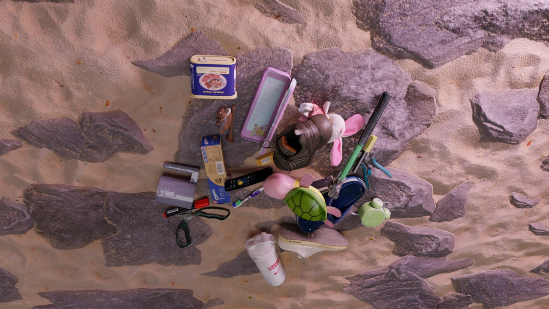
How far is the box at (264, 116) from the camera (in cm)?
101.9
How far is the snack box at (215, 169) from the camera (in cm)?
112.9
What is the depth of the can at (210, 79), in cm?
97.1
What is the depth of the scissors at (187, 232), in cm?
126.2
